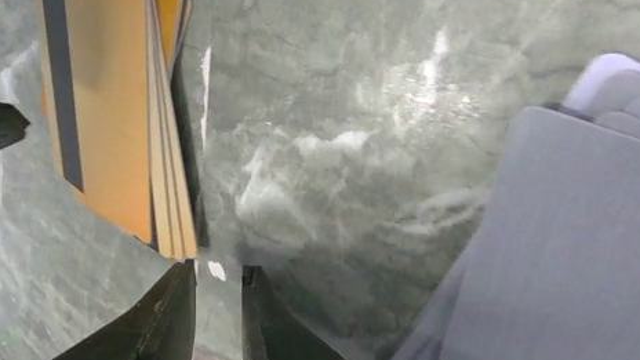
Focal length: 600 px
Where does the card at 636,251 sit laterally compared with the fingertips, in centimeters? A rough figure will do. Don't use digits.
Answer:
Right: six centimetres.
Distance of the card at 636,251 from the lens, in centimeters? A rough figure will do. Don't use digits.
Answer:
Eight centimetres.
